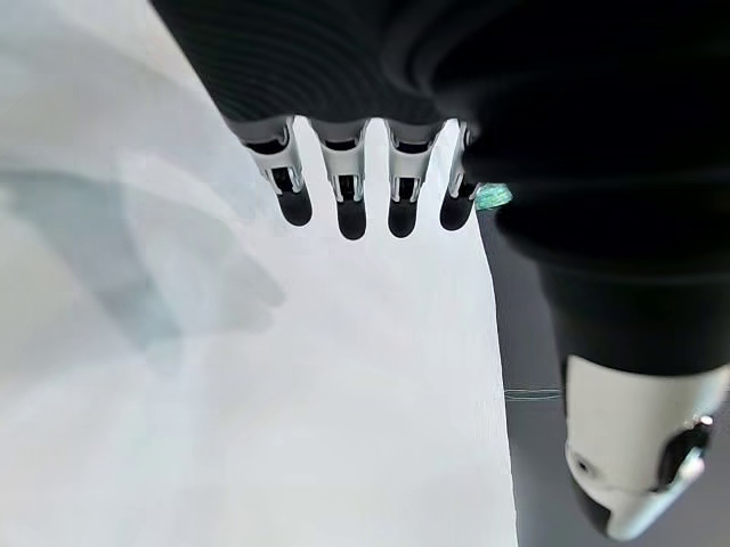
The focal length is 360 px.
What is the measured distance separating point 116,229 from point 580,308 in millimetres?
157

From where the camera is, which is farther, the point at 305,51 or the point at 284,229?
the point at 284,229

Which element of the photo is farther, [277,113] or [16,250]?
[16,250]

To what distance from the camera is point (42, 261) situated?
0.393ft

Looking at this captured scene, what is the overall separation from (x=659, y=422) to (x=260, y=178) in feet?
0.67

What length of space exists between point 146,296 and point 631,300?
6.20 inches

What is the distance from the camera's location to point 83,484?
12.0cm

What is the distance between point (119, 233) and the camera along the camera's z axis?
0.14 metres

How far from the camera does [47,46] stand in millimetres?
126

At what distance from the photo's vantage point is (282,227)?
22.2 cm

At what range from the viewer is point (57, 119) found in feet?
0.42

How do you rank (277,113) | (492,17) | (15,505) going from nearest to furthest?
(492,17) < (277,113) < (15,505)

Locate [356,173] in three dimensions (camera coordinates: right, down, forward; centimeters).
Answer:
(-0.7, -4.9, 14.4)

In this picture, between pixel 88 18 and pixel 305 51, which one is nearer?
pixel 305 51

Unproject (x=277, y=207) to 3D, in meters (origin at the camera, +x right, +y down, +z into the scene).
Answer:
(-0.058, -0.053, 0.219)

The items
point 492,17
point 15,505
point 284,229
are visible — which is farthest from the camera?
point 284,229

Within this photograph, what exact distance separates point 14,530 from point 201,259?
4.33 inches

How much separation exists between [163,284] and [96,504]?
81 millimetres

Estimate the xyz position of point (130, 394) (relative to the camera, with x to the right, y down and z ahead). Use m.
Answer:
(-0.091, 0.038, 0.135)

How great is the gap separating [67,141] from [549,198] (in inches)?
6.34

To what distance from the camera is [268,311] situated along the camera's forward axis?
20.3 cm

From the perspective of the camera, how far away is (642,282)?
0.05 metres

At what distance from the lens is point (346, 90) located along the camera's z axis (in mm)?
67
